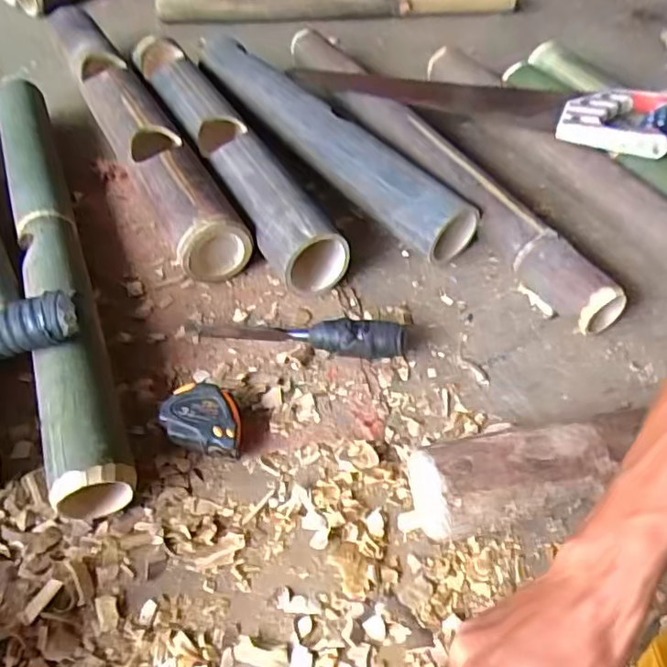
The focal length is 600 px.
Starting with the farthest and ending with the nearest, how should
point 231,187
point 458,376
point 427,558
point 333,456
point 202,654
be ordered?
1. point 231,187
2. point 458,376
3. point 333,456
4. point 427,558
5. point 202,654

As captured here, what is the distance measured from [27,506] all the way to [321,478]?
0.783 feet

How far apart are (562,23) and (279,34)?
519 millimetres

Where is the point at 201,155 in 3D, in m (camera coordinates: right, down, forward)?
(-0.161, -0.216, 0.729)

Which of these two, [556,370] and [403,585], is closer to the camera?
[403,585]

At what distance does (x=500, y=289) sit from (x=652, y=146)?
0.234 meters

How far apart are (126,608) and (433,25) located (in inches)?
40.12

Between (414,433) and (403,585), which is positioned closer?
(403,585)

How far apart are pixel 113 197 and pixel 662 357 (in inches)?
25.51

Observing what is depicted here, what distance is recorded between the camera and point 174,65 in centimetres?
81.8

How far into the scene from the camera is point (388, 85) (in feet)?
2.673

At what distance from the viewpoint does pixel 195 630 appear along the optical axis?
43.6cm

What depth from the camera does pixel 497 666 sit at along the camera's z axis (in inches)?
11.71

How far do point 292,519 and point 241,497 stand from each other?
47 millimetres

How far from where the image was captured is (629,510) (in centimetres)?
31.6

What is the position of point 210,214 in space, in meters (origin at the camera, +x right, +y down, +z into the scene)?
(-0.122, -0.117, 0.592)

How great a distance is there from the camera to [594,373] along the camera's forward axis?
583 millimetres

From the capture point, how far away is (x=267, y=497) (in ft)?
1.637

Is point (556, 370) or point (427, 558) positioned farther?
point (556, 370)

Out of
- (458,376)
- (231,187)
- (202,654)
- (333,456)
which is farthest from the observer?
(231,187)

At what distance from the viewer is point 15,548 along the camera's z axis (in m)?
0.463

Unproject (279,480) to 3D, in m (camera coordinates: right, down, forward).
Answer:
(-0.046, 0.125, 0.510)

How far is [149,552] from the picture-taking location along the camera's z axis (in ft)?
1.533
